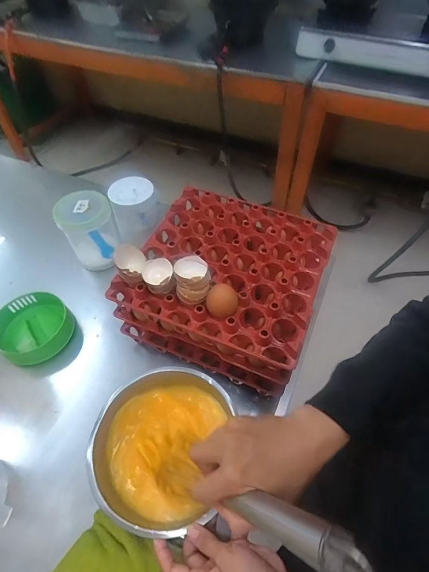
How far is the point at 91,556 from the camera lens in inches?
15.87

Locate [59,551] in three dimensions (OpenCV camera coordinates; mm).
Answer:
(-200, 342, 426)

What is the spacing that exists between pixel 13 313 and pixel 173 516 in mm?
431

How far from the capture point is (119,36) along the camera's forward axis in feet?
4.89

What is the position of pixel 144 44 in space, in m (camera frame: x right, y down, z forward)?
(-0.320, -1.098, 1.503)

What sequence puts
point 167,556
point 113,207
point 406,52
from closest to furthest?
point 167,556 → point 113,207 → point 406,52

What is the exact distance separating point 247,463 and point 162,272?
0.27m

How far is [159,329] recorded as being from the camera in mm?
505

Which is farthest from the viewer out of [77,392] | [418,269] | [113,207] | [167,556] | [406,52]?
[418,269]

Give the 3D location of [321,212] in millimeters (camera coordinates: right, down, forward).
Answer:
(668, -458, 2071)

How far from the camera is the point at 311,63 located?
1482 millimetres

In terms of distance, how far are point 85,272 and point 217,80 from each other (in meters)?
1.11

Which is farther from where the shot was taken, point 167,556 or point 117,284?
point 117,284

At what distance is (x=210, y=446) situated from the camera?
0.30 metres

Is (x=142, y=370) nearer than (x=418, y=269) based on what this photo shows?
Yes

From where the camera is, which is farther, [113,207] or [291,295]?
[113,207]

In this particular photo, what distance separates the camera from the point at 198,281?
448 millimetres

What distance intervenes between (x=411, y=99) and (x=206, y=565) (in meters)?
1.65

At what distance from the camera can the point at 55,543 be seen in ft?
1.42

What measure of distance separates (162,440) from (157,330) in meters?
0.16

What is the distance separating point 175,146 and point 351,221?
4.740ft

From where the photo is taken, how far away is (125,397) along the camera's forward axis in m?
0.51

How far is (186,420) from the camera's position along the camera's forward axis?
49.6cm
